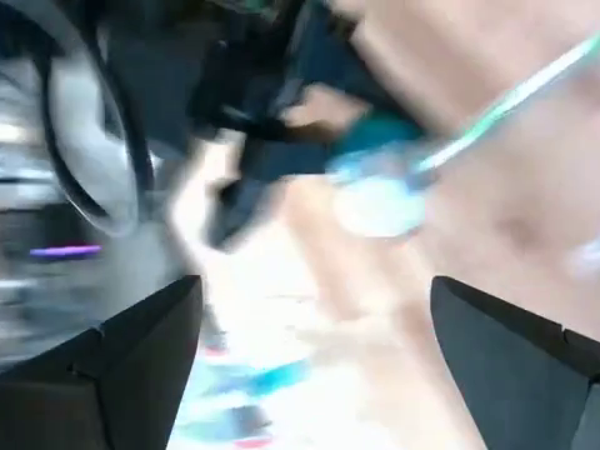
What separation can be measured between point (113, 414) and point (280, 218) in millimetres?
487

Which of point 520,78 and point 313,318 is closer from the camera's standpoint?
point 520,78

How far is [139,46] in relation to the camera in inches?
5.38

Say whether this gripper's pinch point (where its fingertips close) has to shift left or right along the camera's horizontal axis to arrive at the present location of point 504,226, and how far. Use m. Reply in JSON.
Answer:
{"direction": "right", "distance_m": 0.166}

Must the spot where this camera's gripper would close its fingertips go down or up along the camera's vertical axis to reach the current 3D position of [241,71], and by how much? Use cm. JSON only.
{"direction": "up", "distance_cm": 8.7}

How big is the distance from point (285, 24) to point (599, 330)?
1.016ft

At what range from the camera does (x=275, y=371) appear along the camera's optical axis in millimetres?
530

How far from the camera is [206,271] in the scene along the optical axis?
68.7 centimetres

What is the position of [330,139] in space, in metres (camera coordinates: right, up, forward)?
(0.014, 0.041, 0.193)

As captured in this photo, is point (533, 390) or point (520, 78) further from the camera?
point (520, 78)

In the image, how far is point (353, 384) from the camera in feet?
1.558

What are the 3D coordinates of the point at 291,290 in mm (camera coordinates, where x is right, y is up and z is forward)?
(-11, -88, 540)

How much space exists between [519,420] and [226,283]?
59.4 cm

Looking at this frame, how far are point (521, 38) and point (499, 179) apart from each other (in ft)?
0.369

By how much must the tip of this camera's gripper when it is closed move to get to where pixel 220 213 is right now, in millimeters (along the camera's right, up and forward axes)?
(-48, 26, 101)

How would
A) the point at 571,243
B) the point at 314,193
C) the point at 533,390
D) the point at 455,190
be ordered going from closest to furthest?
the point at 533,390 → the point at 571,243 → the point at 455,190 → the point at 314,193

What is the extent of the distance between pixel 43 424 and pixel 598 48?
1.237 ft

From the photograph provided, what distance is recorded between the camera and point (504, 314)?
0.269ft

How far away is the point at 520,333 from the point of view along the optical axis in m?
0.075

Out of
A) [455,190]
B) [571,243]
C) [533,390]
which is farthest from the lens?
[455,190]

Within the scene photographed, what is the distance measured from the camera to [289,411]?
0.556m

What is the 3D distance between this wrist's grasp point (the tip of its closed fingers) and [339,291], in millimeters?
378

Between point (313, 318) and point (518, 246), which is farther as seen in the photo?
point (313, 318)

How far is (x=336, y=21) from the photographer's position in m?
0.171

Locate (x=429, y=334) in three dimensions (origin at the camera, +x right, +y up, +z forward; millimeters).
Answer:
(128, -108, 402)

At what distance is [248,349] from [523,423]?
0.485 meters

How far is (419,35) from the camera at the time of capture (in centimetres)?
38.8
